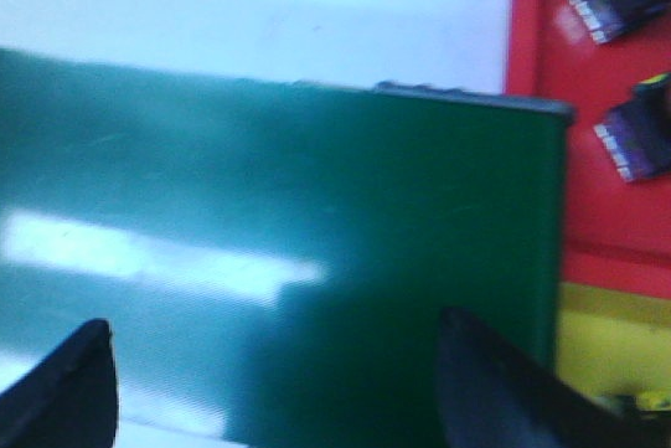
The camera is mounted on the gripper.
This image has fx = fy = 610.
**Question:** how much further forward from the gripper tips to the red tray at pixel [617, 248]
Answer in cm. No need to be exact.
**Answer:** I'd say 16 cm.

**Question:** Relative to the gripper, how far over to the left or right is the red tray in cm? No need to be exact.
**Answer:** Around 16 cm right.

